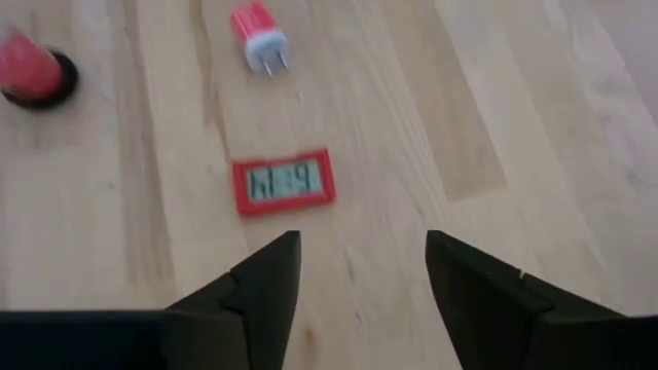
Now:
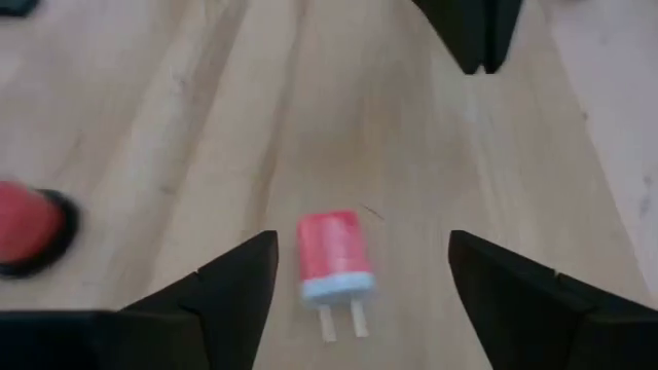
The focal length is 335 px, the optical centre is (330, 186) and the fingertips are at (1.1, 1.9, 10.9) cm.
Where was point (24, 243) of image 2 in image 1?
[39, 84]
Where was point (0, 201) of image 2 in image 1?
[18, 48]
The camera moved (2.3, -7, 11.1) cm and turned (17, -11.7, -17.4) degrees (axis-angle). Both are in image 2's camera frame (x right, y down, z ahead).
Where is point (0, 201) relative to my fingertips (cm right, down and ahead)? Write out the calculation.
Match in image 1: (18, 48)
Lens distortion: small
Corrected for the turn = (18, 48) rotated by (-17, 11.7, 17.4) degrees = (175, 106)
Disparity in x = 175 - 0 = 175 px
Pixels from centre = 175 - 330 = -155 px
Depth = (focal length · move right - pixels from centre · move ahead) / disparity = (335 · 2.3 - (-155) · 11.1) / 175 = (770.5 - (-1720.5)) / 175 = 2491 / 175 = 14.2 cm
Right of the camera = (x - centre x) · depth / focal length = (0 - 330) · 14.2 / 335 = -14.0 cm
Down from the camera = (y - centre y) · depth / focal length = (201 - 186) · 14.2 / 335 = 0.6 cm
Offset = (right, down, depth) - fingertips = (-14.0, 0.6, 14.2) - (1.1, 1.9, 10.9) = (-15.1, -1.3, 3.3) cm
Between the fingers? no
